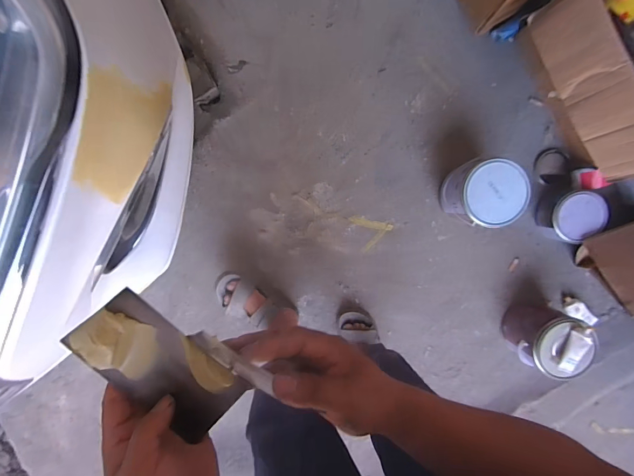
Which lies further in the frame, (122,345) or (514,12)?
(514,12)

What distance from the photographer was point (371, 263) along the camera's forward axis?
1049 mm

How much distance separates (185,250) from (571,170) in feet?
3.637

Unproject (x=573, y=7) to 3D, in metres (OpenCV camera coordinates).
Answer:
(0.471, -0.421, 0.682)

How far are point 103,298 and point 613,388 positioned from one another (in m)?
1.468

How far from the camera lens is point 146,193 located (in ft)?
2.214

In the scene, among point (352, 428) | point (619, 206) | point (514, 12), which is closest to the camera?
point (352, 428)

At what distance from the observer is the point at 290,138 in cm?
99.5

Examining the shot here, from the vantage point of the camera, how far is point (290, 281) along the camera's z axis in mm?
1048

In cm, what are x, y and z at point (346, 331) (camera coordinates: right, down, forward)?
(8.2, 25.8, 102.6)

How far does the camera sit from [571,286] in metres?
1.144

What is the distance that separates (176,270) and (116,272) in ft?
1.180

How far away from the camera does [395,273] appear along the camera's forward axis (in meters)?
1.061

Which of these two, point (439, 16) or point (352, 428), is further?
point (439, 16)

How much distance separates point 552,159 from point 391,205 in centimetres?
45.9

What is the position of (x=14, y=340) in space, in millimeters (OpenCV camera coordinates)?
(-387, 131, 476)

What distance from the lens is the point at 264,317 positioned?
0.939 metres

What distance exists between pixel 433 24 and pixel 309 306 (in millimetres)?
835

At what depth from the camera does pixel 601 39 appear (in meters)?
0.679

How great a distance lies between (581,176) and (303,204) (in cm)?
77.0

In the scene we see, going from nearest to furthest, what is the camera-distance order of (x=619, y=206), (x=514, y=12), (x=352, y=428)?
(x=352, y=428) → (x=514, y=12) → (x=619, y=206)

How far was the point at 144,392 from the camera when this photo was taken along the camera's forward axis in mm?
308

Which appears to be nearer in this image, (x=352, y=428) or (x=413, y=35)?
(x=352, y=428)
